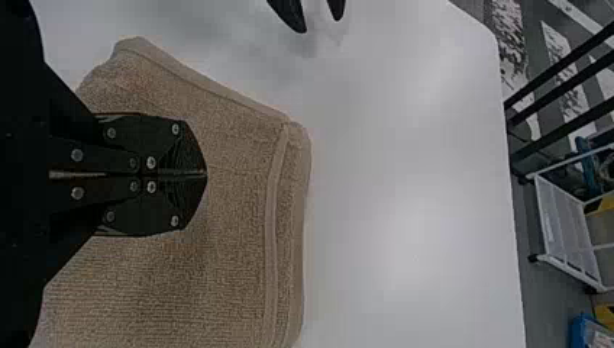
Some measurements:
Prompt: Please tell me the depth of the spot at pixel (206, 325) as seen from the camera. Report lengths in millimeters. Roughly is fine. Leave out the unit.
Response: 204

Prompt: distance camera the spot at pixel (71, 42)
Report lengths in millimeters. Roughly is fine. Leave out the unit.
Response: 276

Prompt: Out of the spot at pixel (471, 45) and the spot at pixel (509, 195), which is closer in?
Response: spot at pixel (509, 195)

